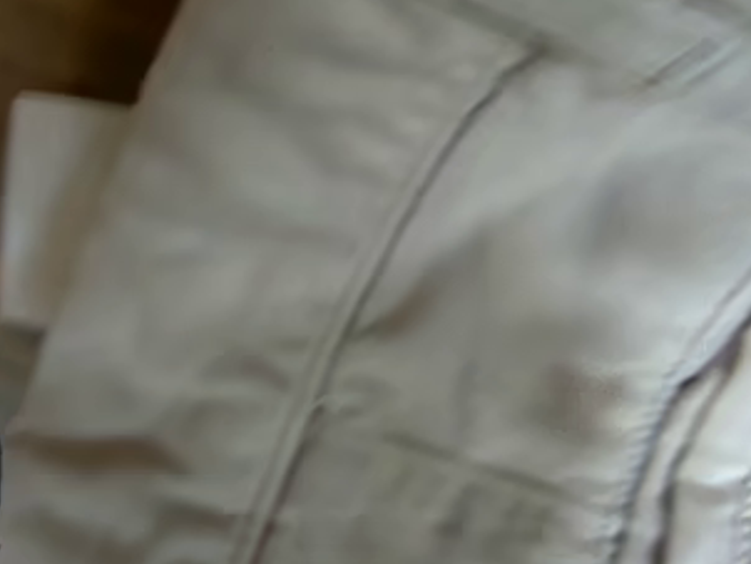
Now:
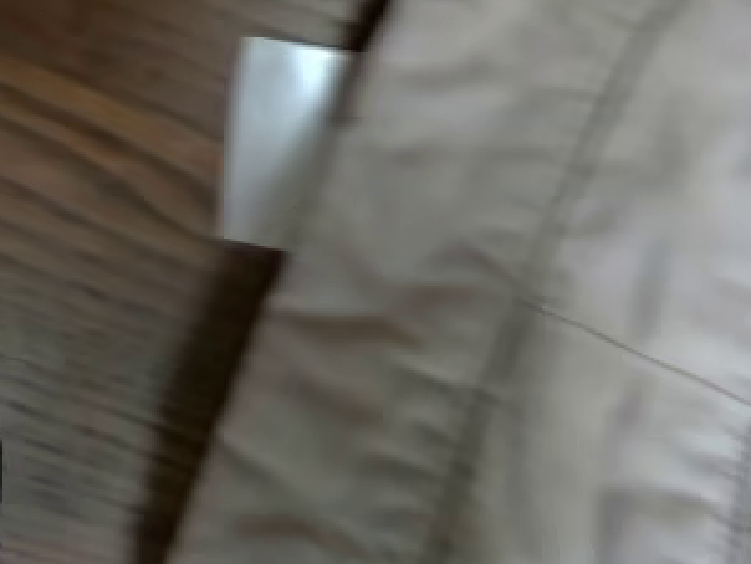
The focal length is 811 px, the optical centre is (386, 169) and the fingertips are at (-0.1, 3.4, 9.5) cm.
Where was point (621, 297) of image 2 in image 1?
[439, 401]
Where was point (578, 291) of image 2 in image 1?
[385, 398]
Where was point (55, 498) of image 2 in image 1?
out of view
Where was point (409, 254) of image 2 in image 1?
[176, 365]
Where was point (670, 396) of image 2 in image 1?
[504, 508]
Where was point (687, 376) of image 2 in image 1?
[524, 484]
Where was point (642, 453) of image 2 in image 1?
out of view
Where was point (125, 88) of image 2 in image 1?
out of view
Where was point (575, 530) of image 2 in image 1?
out of view
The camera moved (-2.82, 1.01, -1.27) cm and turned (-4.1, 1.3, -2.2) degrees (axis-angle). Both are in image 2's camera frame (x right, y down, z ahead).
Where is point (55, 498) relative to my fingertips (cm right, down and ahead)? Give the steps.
In image 1: out of view, so can't triangulate
Estimated depth ≈ 15.4 cm
Right of the camera = (x - centre x) * depth / focal length = (55 - 386) * 15.4 / 811 = -6.3 cm
Down from the camera = (y - centre y) * depth / focal length = (498 - 169) * 15.4 / 811 = 6.2 cm
Offset = (right, down, depth) - fingertips = (-6.3, 6.2, 15.4) - (-0.1, 3.4, 9.5) = (-6.2, 2.8, 5.9) cm
If I closed now, would that point be between the fingertips? no
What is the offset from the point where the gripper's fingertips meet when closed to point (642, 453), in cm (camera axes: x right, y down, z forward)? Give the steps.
In image 1: out of view, so can't triangulate
Estimated depth ≈ 18.0 cm
Right of the camera = (x - centre x) * depth / focal length = (642 - 386) * 18.0 / 811 = 5.7 cm
Down from the camera = (y - centre y) * depth / focal length = (453 - 169) * 18.0 / 811 = 6.3 cm
Offset = (right, down, depth) - fingertips = (5.7, 6.3, 18.0) - (-0.1, 3.4, 9.5) = (5.8, 2.9, 8.5) cm
If I closed now, would that point be between the fingertips? no
